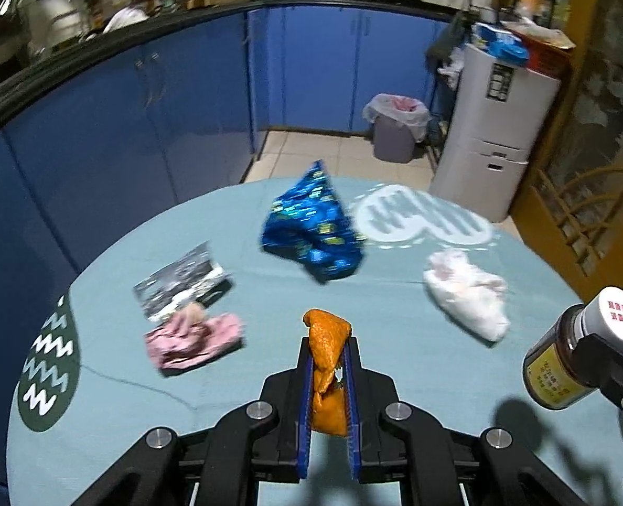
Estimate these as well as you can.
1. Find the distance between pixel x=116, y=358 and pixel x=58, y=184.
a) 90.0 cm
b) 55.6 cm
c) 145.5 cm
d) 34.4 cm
d)
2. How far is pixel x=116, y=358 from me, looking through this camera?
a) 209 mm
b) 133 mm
a)
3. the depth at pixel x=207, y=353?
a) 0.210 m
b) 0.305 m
a)
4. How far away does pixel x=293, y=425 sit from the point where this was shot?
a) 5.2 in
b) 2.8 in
b)
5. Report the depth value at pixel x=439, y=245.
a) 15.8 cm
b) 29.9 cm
b)
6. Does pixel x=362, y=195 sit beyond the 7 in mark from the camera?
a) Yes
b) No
a)
